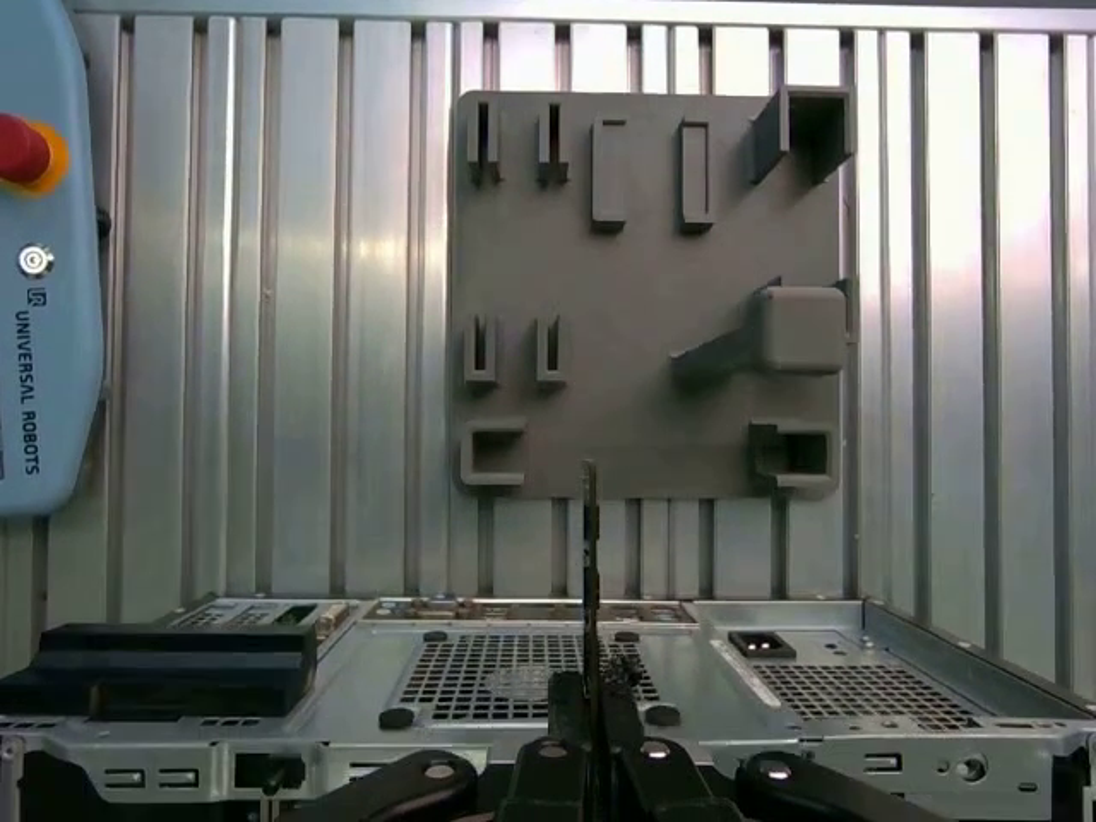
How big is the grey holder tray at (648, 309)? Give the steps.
Actual size ≈ 21.4 cm
Edges: (650, 96), (650, 497)
Size in pixels = 497 − 96 = 401 px
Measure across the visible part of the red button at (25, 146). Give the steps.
Actual size ≈ 2.7 cm
Edges: (25, 124), (25, 184)
Size in pixels = 184 − 124 = 60 px
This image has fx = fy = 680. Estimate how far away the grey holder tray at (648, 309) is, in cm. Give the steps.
Depth = focal length × actual size ÷ size in pixels = 680 × 21.4 ÷ 401 = 36.3 cm
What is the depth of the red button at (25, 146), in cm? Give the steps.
Depth = focal length × actual size ÷ size in pixels = 680 × 2.7 ÷ 60 = 30.6 cm
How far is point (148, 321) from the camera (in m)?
0.359
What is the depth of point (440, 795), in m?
0.099
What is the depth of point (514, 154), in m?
0.360
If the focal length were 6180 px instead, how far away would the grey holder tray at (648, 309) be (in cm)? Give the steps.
Depth = focal length × actual size ÷ size in pixels = 6180 × 21.4 ÷ 401 = 329.8 cm
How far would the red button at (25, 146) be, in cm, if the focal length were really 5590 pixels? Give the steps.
Depth = focal length × actual size ÷ size in pixels = 5590 × 2.7 ÷ 60 = 251.6 cm
